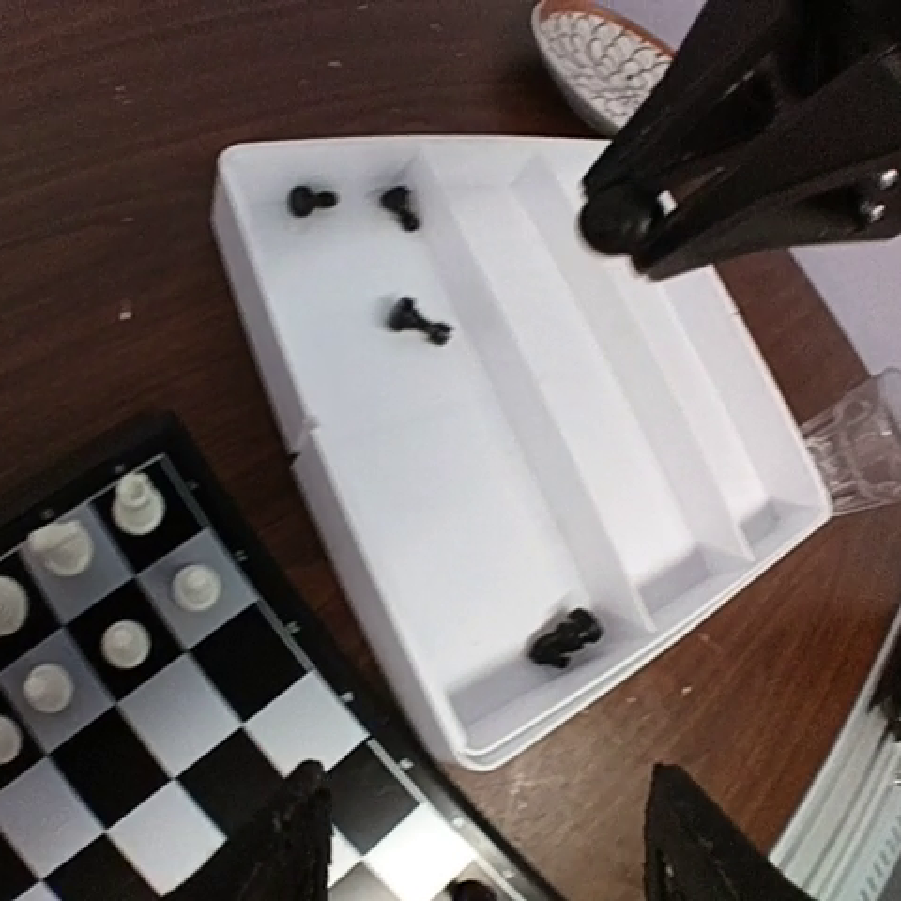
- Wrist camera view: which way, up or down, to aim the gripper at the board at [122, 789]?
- Down.
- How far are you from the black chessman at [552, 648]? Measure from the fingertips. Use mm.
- 172 millimetres.
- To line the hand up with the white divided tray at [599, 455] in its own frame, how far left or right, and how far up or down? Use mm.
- Right: 55 millimetres and down: 37 millimetres.
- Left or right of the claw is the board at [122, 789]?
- Left.
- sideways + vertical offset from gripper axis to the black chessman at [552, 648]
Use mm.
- Right: 27 millimetres and down: 90 millimetres.
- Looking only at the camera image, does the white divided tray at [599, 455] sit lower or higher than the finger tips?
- Higher.
